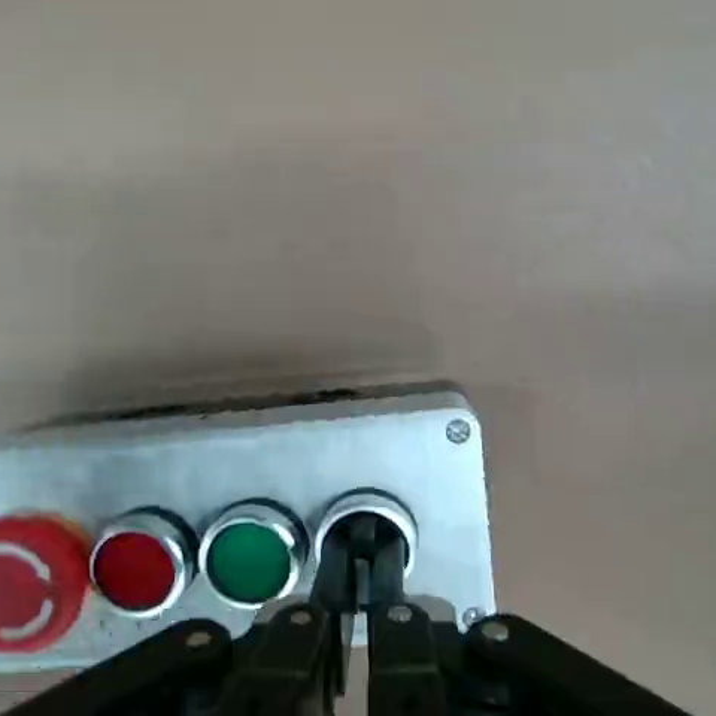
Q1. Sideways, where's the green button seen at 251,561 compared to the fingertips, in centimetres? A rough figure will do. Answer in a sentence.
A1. The sideways correction needed to align the end effector with the green button seen at 251,561 is 3 cm left.

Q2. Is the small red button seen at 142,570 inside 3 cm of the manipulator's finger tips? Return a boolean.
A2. false

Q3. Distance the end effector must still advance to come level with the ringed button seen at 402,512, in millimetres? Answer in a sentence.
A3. For the fingertips to be even with the ringed button seen at 402,512, the arm must advance 7 mm.

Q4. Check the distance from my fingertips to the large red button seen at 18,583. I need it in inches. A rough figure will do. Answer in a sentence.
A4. The large red button seen at 18,583 lies roughly 4 in from the fingertips.

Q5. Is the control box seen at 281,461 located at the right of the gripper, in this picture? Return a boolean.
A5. false

